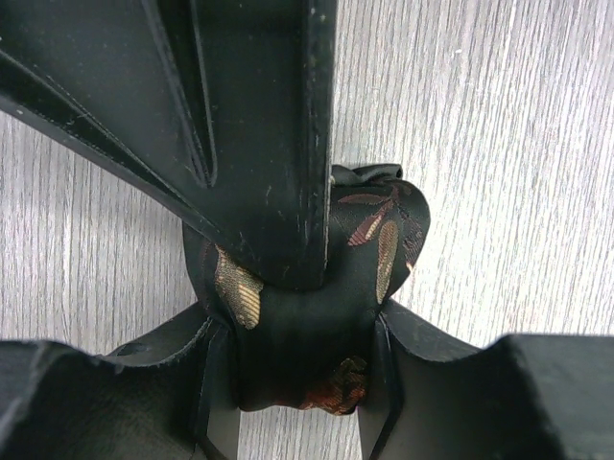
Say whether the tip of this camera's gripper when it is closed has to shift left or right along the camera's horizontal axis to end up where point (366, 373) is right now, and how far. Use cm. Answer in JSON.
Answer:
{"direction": "right", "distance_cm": 1.7}

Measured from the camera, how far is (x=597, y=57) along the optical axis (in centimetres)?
14.9

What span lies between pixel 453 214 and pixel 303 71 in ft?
0.371

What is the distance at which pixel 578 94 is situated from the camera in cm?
15.0

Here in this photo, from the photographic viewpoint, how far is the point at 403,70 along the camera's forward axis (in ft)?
0.488

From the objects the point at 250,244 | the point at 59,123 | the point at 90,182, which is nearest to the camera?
the point at 59,123

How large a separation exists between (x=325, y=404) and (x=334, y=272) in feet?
0.126

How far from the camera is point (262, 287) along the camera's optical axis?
92mm

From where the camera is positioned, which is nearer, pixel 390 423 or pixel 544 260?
pixel 390 423

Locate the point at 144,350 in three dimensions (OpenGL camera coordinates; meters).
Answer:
(-0.031, -0.022, -0.071)

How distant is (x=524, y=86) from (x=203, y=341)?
0.153 m

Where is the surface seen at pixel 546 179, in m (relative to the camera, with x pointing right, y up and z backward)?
(0.098, 0.022, -0.154)

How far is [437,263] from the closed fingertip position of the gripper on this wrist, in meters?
0.058

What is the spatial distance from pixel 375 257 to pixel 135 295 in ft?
0.359

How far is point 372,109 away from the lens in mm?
150

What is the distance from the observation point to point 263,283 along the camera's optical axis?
3.63 inches

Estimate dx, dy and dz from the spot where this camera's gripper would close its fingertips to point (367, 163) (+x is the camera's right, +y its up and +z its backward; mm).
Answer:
(28, 46, -3)

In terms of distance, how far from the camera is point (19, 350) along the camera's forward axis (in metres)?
0.033

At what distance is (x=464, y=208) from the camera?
0.507 feet

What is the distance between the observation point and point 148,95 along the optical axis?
0.211ft

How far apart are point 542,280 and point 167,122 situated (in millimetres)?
159

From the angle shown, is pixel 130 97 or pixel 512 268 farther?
pixel 512 268

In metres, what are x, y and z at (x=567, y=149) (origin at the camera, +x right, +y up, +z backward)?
(0.106, 0.034, -0.153)

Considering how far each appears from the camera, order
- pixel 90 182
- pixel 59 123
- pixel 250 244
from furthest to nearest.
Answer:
1. pixel 90 182
2. pixel 250 244
3. pixel 59 123

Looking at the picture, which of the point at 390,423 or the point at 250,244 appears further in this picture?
the point at 250,244

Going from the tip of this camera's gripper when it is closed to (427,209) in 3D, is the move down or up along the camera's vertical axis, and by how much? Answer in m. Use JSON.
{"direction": "up", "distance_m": 0.025}

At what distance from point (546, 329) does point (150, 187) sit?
166mm
